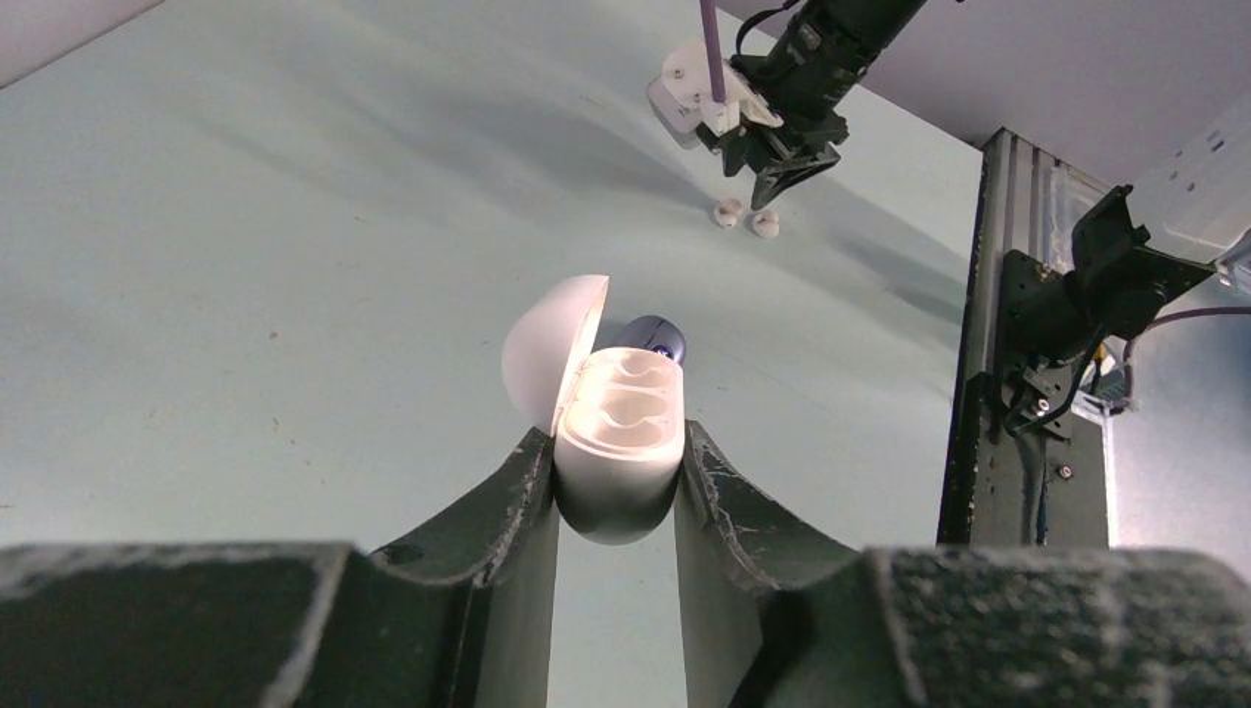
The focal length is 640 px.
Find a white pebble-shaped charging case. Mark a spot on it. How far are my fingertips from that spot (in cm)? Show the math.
Where the fingertips would meet: pixel (623, 436), depth ~ 14.9 cm
White pebble-shaped charging case: pixel (601, 397), depth ~ 12.3 cm
Ahead = object depth - fingertip depth = 12.3 - 14.9 = -2.6 cm
Right of the fingertips ~ -0.4 cm
Down from the fingertips ~ -1.1 cm
Distance = sqrt(ahead**2 + right**2 + down**2) = sqrt((-2.6)**2 + (-0.4)**2 + (-1.1)**2) = 2.9 cm
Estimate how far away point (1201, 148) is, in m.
0.420
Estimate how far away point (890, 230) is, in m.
0.601
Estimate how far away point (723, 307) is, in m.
0.497
